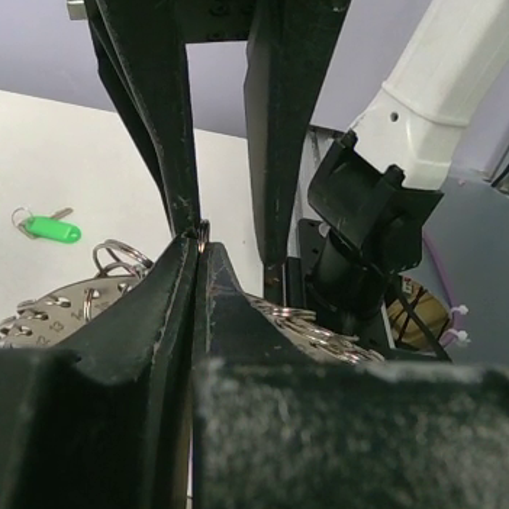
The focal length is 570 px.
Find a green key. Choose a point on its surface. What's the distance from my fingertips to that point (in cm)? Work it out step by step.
Where the fingertips would meet: pixel (199, 252), depth ≈ 14.9 cm
Green key: pixel (42, 226), depth ≈ 49.7 cm
Ahead = object depth - fingertip depth = 49.7 - 14.9 = 34.8 cm
Right of the fingertips ≈ -14.8 cm
Down from the fingertips ≈ 1.8 cm
Total distance = sqrt(ahead^2 + right^2 + down^2) = sqrt(34.8^2 + (-14.8)^2 + 1.8^2) = 37.9 cm
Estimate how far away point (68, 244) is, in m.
0.494
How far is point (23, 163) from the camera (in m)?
0.575
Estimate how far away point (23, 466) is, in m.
0.032
